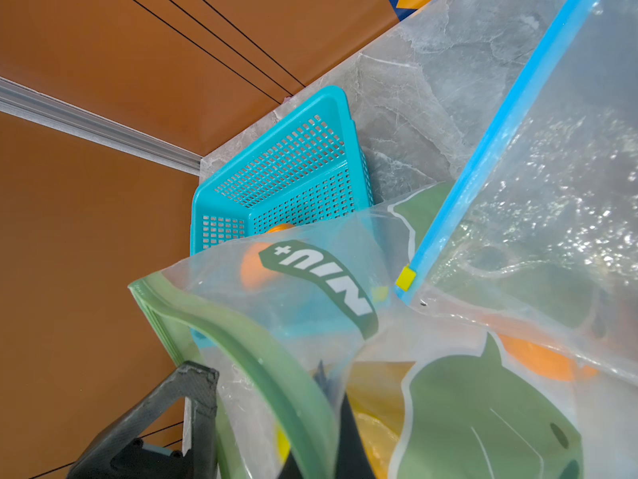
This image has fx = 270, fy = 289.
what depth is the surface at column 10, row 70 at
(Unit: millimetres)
That's 472 millimetres.
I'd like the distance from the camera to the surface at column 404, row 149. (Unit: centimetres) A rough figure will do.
Roughly 36 centimetres from the viewpoint.
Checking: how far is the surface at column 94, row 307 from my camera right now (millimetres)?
575 millimetres.
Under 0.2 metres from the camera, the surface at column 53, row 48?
No
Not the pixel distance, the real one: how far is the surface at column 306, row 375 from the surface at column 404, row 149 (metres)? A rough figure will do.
Best guess: 0.34 metres.
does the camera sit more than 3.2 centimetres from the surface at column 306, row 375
Yes
